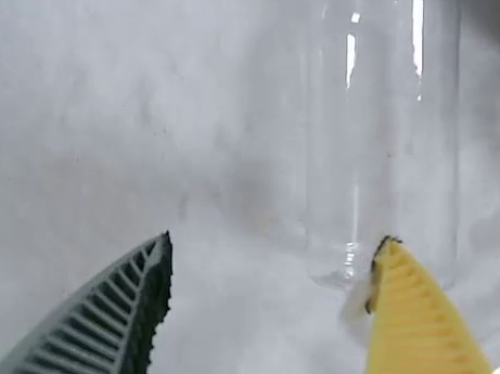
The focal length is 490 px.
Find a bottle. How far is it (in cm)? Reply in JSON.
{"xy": [384, 20], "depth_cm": 16.8}
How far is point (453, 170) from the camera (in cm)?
16.3
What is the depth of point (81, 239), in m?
0.168
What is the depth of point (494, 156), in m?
0.163
